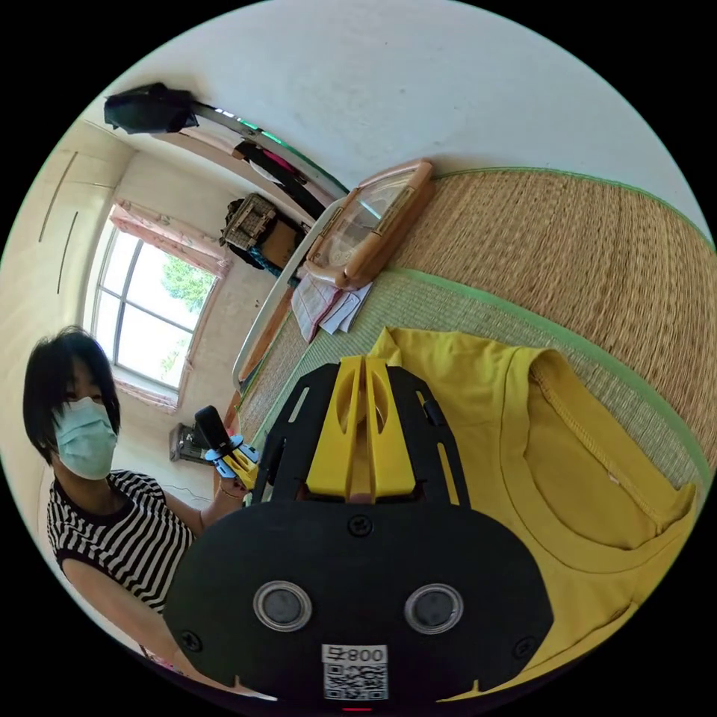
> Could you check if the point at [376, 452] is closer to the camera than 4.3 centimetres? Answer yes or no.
no
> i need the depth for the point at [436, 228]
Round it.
34 centimetres
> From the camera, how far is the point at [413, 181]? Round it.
33 centimetres
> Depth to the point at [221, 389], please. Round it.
326 centimetres
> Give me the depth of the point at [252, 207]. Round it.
150 centimetres
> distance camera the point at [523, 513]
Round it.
12 centimetres
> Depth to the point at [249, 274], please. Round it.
253 centimetres
